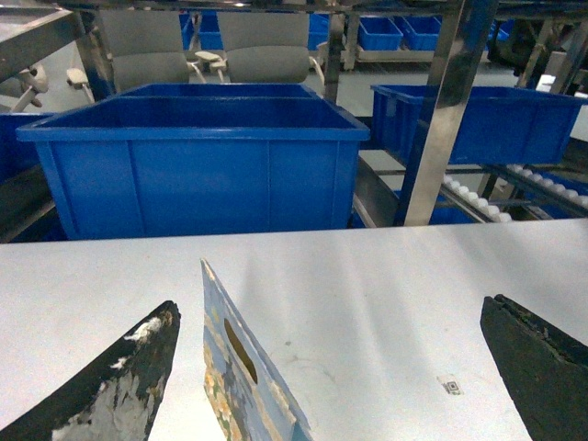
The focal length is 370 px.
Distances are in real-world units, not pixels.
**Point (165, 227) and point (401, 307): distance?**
35.5 centimetres

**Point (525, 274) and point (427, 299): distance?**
14.5 centimetres

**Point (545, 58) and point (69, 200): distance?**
126.3 centimetres

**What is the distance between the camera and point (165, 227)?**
55.3 centimetres

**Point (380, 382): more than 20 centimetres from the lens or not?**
Yes

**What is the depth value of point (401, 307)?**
42.0 centimetres

